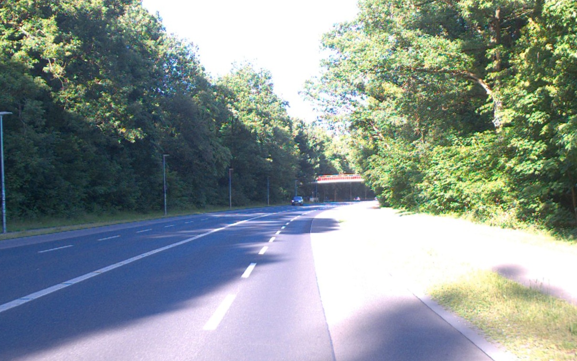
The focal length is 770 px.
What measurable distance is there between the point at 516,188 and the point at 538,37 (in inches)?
381

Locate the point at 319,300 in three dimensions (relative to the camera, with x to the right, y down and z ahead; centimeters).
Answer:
(48, 175, 1173)

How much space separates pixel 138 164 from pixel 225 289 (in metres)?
60.1

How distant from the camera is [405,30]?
1698 inches

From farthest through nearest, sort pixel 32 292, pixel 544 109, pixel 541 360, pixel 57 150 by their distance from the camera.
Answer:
pixel 57 150 > pixel 544 109 > pixel 32 292 > pixel 541 360

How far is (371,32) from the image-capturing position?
4127 centimetres

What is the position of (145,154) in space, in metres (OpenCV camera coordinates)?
(-12.79, -2.25, 69.16)

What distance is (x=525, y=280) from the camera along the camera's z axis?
14.0 metres

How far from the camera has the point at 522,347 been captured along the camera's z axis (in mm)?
7954

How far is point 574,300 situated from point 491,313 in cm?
192

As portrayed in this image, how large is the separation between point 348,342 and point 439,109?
42.4 metres

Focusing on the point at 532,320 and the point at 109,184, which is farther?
the point at 109,184

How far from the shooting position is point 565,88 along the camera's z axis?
81.8 ft

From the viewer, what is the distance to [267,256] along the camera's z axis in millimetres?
20128

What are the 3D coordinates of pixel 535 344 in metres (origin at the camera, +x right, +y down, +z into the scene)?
(2.66, 1.68, 8.14)

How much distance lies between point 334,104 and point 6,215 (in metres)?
44.3

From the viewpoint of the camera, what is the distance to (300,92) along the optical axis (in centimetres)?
7854

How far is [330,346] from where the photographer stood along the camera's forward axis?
805 centimetres

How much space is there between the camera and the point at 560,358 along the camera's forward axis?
7315 mm

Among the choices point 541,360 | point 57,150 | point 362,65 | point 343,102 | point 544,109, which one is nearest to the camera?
point 541,360

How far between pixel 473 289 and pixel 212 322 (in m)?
5.08

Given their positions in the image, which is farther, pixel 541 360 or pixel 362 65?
pixel 362 65

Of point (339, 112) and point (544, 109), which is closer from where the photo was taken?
point (544, 109)
